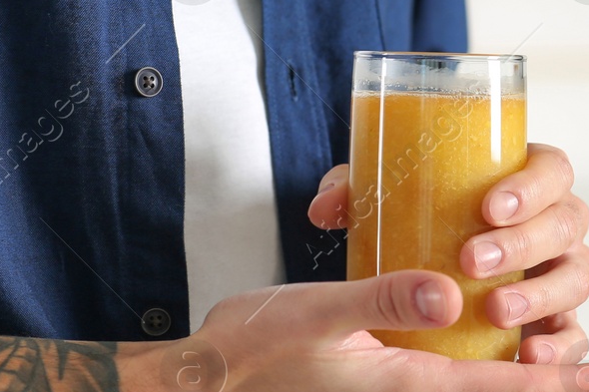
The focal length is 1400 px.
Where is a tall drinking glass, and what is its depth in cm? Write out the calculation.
Pixel: (432, 176)
Edge pixels: (432, 55), (435, 351)
Size in the image = sqrt((435 - 432)**2 + (351 - 55)**2) = 296 px
True size ~ 13.4 cm
Depth = focal length * true size / size in the image = 1400 * 13.4 / 296 = 63.4 cm
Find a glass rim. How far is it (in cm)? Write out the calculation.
Pixel: (438, 56)
Edge pixels: (355, 55), (525, 58)
Size in the image = sqrt((525 - 355)**2 + (58 - 55)**2) = 170 px
True size ~ 7.5 cm
Depth = focal length * true size / size in the image = 1400 * 7.5 / 170 = 61.8 cm
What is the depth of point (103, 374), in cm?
59.3
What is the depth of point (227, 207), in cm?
69.0
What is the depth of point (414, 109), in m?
0.623
